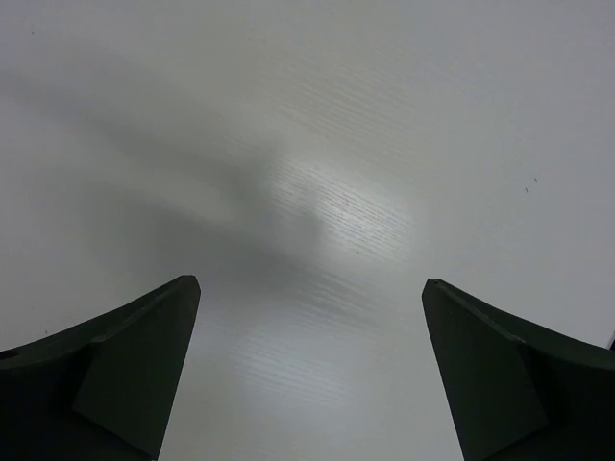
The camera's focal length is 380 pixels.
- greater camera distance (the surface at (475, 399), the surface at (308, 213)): The surface at (308, 213)
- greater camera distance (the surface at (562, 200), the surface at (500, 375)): The surface at (562, 200)
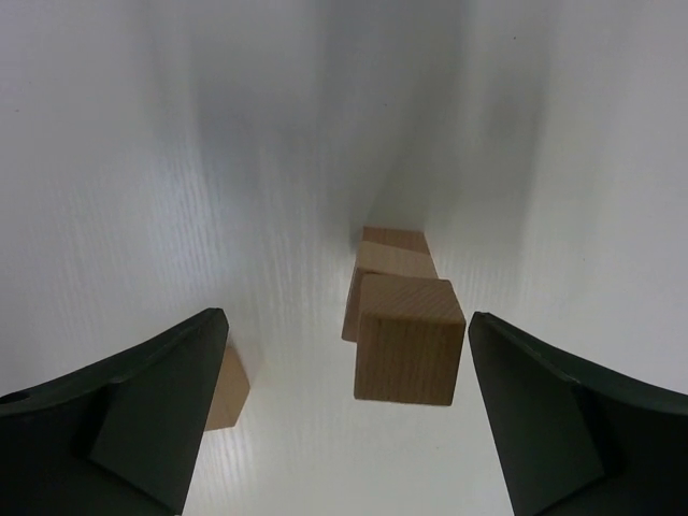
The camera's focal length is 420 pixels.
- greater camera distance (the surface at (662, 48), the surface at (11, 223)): The surface at (11, 223)
